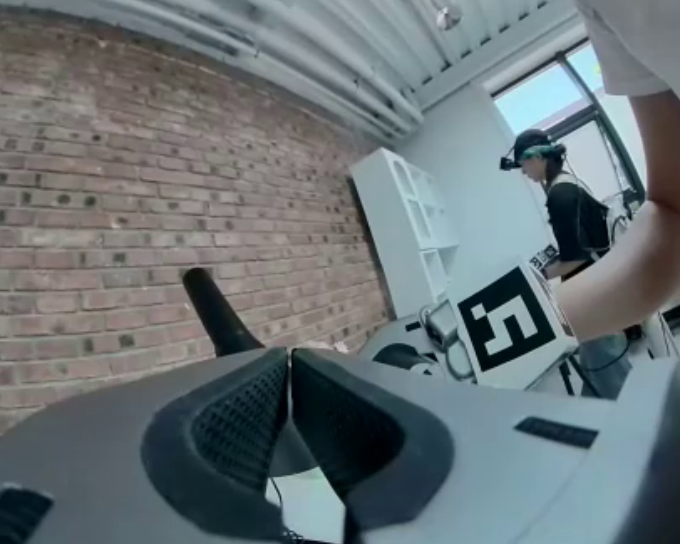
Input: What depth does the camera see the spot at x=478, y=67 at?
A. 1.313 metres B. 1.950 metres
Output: B.
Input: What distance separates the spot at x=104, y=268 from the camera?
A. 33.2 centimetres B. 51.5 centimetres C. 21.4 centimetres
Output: B.
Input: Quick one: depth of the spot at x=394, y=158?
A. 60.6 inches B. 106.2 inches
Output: A.
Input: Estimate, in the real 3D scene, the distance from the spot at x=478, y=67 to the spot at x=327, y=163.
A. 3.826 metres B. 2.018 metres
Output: B.
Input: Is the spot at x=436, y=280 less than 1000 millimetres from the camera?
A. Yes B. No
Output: B.
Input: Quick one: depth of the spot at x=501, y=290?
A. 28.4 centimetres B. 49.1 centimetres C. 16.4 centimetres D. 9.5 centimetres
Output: C.
